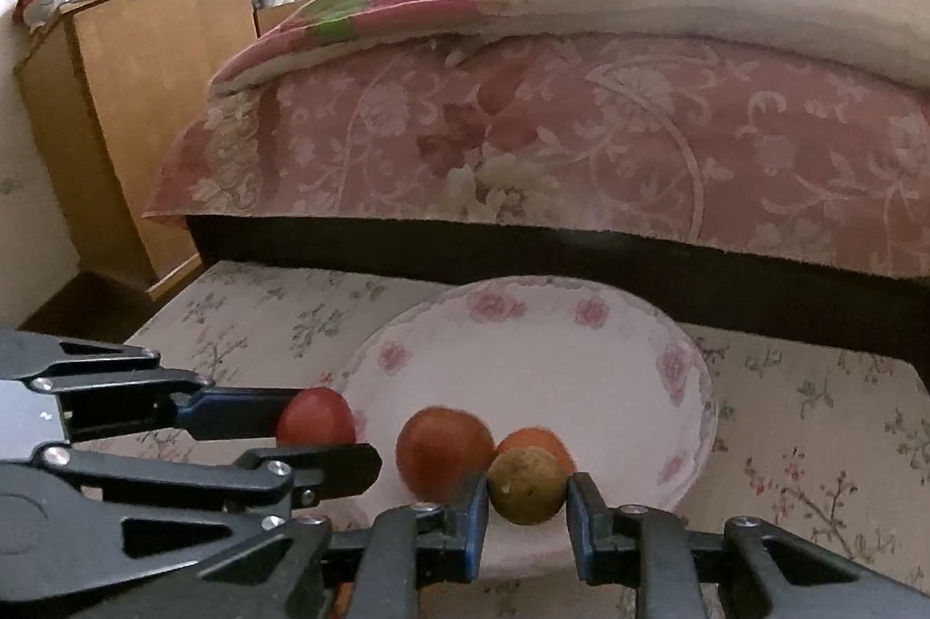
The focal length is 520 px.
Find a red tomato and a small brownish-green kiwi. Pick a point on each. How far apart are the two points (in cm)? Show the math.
Red tomato: pixel (316, 419), depth ~ 16.6 cm
Small brownish-green kiwi: pixel (525, 478), depth ~ 13.8 cm
Difference in the image plane ~ 7.2 cm
Depth difference = 16.6 - 13.8 = 2.8 cm
Total distance = sqrt(difference in the image plane**2 + depth difference**2) = sqrt(7.2**2 + 2.8**2) = 7.7 cm
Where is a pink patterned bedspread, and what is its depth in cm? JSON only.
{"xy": [722, 145], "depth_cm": 24.2}
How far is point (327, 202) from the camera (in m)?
0.35
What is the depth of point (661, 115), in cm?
24.8
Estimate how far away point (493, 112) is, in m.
0.28
